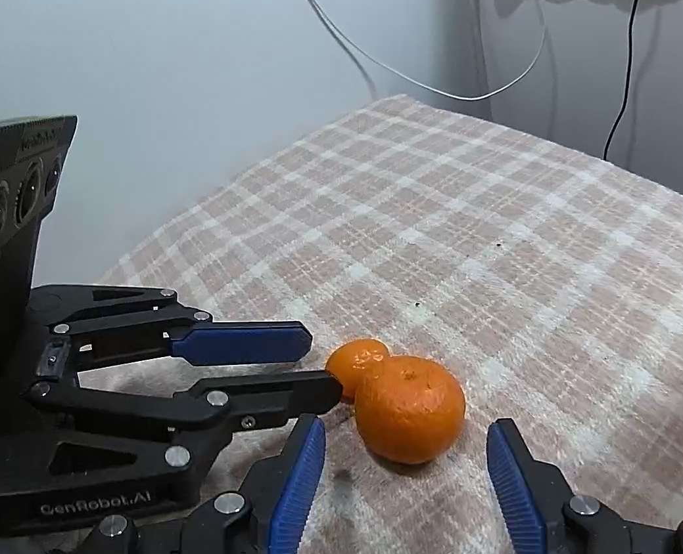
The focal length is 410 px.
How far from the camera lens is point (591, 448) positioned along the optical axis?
117 mm

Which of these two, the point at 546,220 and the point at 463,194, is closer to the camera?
the point at 546,220

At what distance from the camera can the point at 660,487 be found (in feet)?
0.311

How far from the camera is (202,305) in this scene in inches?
9.59

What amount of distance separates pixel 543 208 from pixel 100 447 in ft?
0.794

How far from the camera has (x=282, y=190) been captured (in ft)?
1.065

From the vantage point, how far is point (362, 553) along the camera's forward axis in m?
0.116

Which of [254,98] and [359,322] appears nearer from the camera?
[359,322]

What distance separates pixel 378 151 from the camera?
1.081ft

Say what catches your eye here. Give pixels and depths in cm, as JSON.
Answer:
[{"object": "larger mandarin", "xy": [411, 407], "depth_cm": 12.2}, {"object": "small mandarin", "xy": [355, 361], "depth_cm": 15.5}]

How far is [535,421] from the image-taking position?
0.436 ft

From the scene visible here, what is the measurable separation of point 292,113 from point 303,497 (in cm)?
37.6

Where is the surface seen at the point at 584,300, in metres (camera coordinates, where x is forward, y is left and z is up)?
(0.165, -0.113, -0.009)

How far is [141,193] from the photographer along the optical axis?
0.338 metres

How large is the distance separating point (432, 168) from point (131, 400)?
24.8cm

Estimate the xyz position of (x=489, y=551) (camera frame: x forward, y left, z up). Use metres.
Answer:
(0.103, -0.046, -0.089)

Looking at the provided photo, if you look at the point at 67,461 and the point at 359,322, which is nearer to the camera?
the point at 67,461
